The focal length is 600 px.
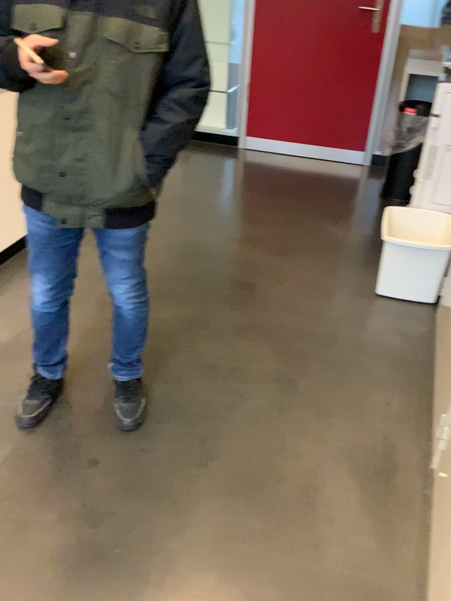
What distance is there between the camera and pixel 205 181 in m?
4.11

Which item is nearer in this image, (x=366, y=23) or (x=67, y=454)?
(x=67, y=454)

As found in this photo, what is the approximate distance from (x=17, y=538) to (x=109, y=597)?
327 millimetres

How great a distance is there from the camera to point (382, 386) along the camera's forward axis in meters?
2.30

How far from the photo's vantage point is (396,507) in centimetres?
180

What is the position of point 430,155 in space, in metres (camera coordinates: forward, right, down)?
(3.05, 1.05, -0.74)

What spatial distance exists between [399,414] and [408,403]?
0.08 metres

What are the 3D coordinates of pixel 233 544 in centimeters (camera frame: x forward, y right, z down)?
(166, 2, 68)

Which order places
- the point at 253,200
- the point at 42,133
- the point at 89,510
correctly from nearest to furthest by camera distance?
the point at 42,133, the point at 89,510, the point at 253,200

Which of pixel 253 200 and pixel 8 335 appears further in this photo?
pixel 253 200

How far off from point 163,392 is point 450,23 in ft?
11.0

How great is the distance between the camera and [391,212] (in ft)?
9.92

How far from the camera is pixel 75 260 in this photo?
9.22 feet

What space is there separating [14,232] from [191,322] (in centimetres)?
101

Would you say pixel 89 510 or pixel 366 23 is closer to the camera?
pixel 89 510

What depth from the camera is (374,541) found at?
169 cm

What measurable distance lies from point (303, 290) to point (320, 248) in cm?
49

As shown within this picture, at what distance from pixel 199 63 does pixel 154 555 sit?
51.5 inches

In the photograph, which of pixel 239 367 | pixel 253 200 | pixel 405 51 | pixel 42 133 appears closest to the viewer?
pixel 42 133

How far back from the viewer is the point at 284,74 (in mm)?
4408

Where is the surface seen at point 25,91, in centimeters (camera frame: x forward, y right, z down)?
(155, -52, -54)

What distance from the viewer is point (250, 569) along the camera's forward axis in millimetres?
1597

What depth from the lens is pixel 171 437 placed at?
2.01 meters
